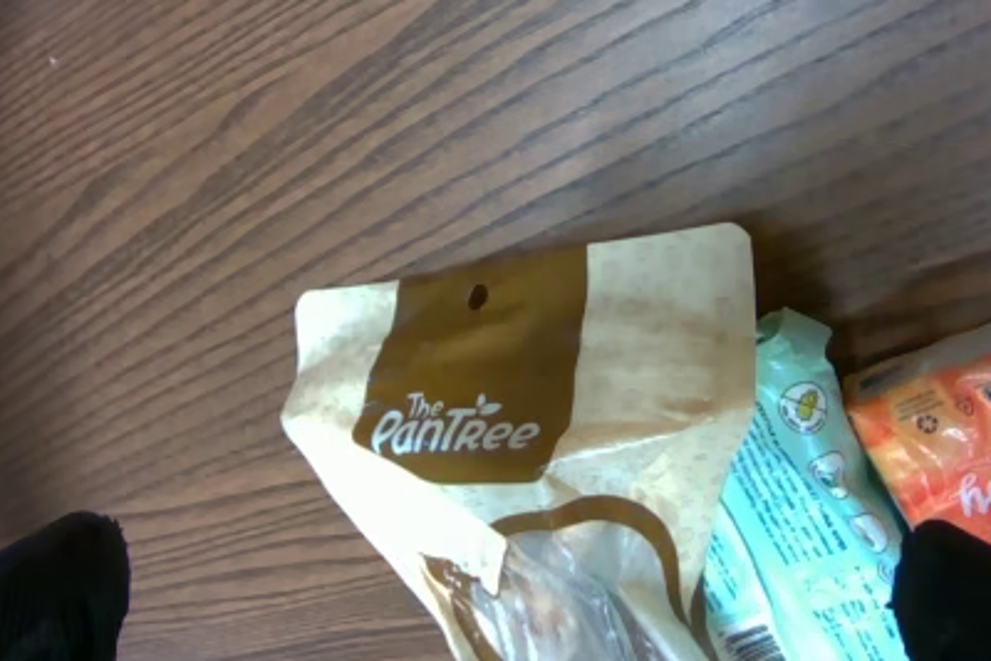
remaining stroke from fingertips to the snack packet at (x=519, y=412) (cm): 9.5
